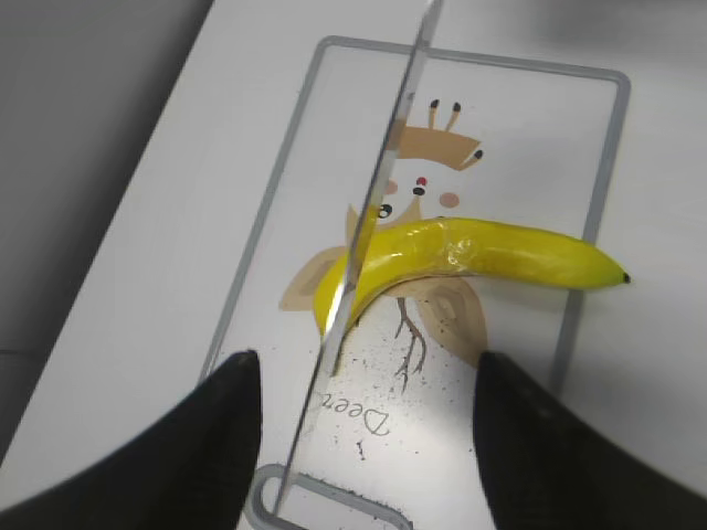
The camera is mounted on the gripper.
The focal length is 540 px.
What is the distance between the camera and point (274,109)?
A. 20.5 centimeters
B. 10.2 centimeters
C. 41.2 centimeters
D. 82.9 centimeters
C
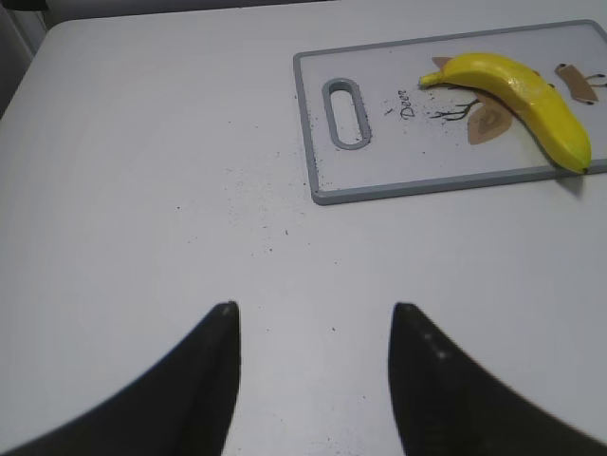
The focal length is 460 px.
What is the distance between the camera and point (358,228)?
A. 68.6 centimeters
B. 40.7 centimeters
B
